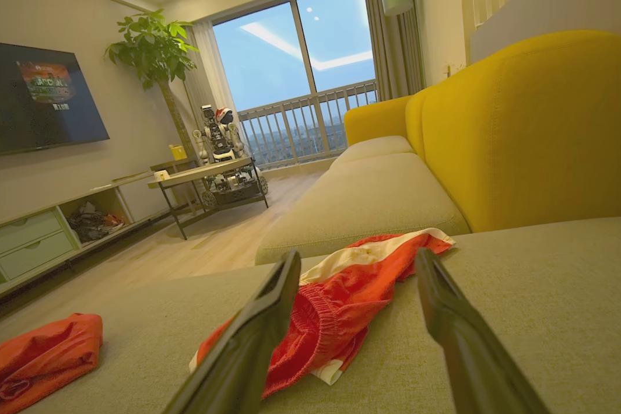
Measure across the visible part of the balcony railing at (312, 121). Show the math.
Real size ~ 70.0 cm
Edge pixels: (306, 95), (320, 156)
Size in pixels = sqrt((320 - 306)**2 + (156 - 95)**2) = 63 px
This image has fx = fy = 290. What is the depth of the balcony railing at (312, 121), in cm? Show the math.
Depth = focal length * real size / size in pixels = 290 * 70.0 / 63 = 322.2 cm
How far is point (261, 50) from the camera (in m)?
3.080
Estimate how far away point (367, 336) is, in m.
0.292
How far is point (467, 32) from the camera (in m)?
1.433
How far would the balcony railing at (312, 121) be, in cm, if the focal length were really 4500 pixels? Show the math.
Depth = focal length * real size / size in pixels = 4500 * 70.0 / 63 = 5000.0 cm
